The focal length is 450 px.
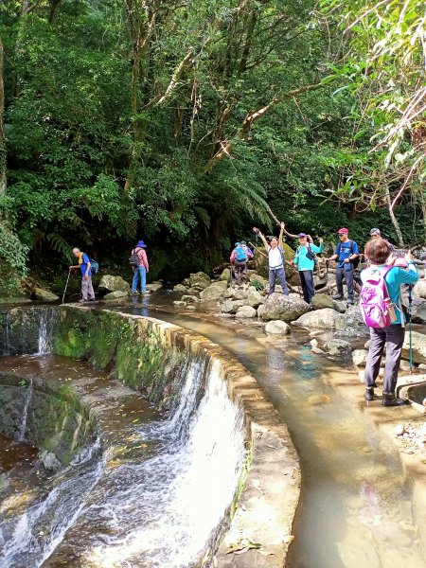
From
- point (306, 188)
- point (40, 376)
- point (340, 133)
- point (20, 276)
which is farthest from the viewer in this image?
point (340, 133)

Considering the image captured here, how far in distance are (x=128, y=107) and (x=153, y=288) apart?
568 cm

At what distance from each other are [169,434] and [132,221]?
8899mm

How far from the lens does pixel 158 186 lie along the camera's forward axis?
44.9ft

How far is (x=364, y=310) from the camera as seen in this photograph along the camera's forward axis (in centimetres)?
459

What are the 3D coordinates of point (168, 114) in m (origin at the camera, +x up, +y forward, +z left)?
(5.81, 15.30, 1.50)

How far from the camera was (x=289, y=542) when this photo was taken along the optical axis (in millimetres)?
2785

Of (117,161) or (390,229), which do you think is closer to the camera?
(117,161)

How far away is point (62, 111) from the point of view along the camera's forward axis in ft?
40.0

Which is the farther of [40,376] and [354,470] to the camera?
[40,376]

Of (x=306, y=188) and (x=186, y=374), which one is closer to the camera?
(x=186, y=374)

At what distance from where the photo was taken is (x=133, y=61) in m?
13.0

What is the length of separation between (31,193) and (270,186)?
10559 millimetres

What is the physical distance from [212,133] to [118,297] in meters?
6.34

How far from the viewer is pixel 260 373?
247 inches

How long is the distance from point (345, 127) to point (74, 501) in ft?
54.7

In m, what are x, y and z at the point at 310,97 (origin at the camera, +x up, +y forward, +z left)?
(5.56, 13.39, -2.90)

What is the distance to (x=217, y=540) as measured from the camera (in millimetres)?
3414

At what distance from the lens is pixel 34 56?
11.6 m

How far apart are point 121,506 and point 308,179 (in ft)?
42.0

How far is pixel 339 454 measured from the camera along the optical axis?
157 inches

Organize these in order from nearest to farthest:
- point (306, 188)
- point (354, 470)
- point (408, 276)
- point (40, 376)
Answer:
point (354, 470), point (408, 276), point (40, 376), point (306, 188)

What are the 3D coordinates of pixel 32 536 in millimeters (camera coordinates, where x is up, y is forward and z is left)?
(-2954, 5242, 2112)
